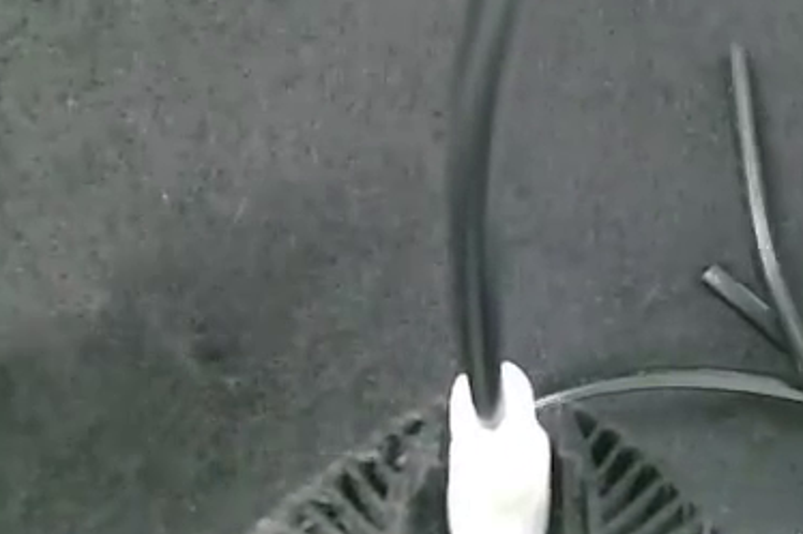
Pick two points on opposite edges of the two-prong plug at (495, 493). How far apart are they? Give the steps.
Physical span ≈ 1.3 cm
Opposite edges: (447, 493), (550, 493)
Span in the image = 550 − 447 = 103 px
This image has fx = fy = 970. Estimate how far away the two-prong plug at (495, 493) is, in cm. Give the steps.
Distance = focal length × physical span ÷ span in the image = 970 × 1.3 ÷ 103 = 12.2 cm
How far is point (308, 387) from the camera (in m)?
0.205
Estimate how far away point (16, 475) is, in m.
0.202
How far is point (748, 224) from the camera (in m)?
0.209
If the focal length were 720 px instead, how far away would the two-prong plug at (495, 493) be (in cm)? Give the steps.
Distance = focal length × physical span ÷ span in the image = 720 × 1.3 ÷ 103 = 9.1 cm
